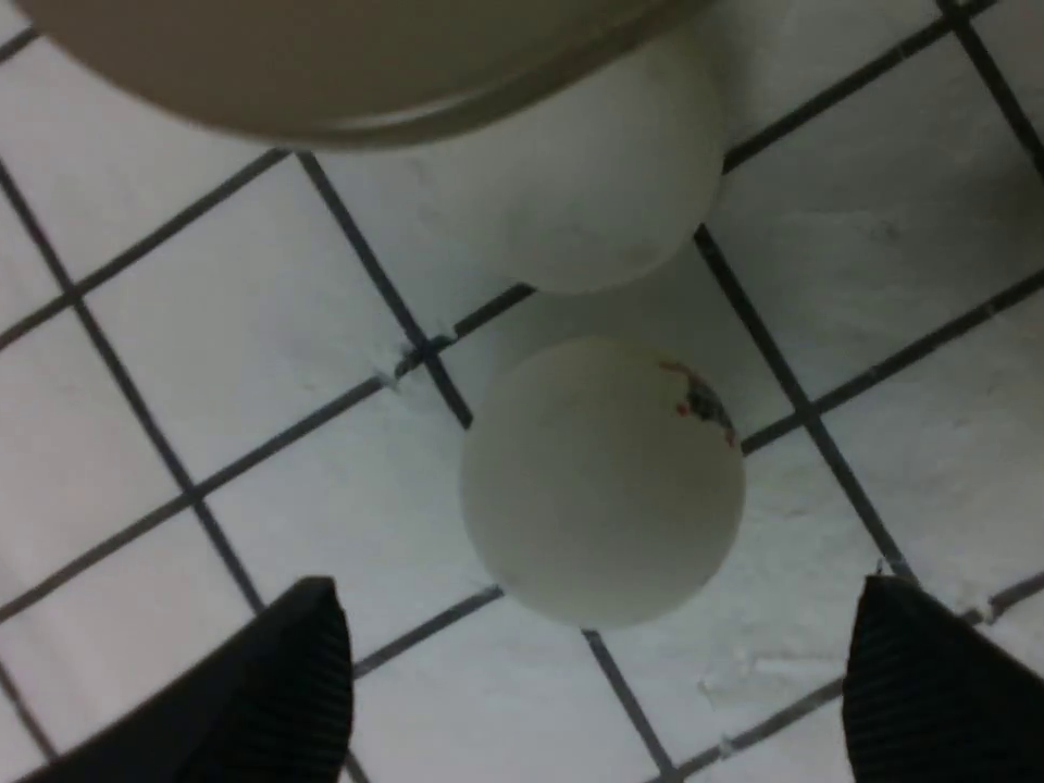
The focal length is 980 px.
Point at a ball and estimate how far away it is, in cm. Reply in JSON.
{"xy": [603, 474], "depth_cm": 11.6}
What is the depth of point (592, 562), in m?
0.118
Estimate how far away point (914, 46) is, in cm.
14.3
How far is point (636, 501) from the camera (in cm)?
11.6
